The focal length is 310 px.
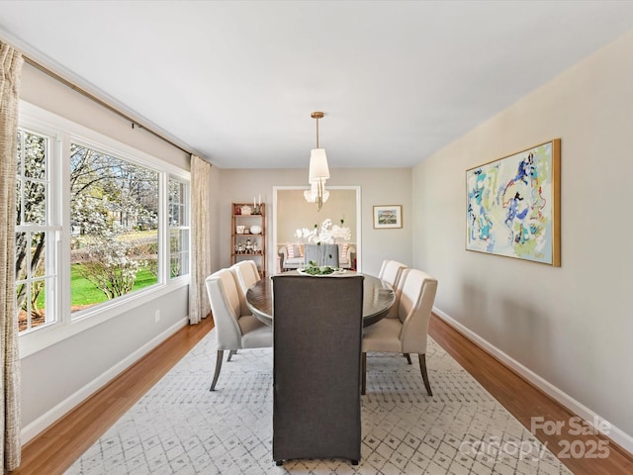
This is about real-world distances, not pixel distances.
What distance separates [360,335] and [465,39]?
178 centimetres

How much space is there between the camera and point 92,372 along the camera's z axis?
2430 millimetres

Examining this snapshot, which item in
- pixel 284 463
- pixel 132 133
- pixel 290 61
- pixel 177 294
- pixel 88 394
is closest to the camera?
pixel 284 463

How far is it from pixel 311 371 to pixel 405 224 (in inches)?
170

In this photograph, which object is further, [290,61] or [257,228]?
[257,228]

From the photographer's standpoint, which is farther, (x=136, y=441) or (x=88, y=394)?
(x=88, y=394)

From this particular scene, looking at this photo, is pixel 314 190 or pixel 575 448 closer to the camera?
pixel 575 448

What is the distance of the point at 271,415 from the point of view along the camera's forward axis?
2.13 m

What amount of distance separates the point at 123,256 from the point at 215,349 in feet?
4.37

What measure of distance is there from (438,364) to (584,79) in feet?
8.12

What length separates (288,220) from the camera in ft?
30.1

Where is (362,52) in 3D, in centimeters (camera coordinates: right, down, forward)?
(29, -115, 190)

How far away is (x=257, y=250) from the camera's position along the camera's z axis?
5391 millimetres

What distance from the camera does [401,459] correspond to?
1.71 meters

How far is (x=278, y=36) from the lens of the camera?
1.74 m

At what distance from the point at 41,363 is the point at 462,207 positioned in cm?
411

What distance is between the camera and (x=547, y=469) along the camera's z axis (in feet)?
5.35

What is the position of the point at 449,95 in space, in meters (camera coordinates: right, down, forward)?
(1.11, -1.18, 2.54)

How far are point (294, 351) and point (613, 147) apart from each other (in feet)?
7.36

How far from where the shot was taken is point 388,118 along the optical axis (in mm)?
3051

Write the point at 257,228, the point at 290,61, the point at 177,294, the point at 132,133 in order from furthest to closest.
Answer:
1. the point at 257,228
2. the point at 177,294
3. the point at 132,133
4. the point at 290,61

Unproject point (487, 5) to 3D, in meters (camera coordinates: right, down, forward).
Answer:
(0.84, -1.14, 1.51)

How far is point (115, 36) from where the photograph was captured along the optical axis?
5.65 ft
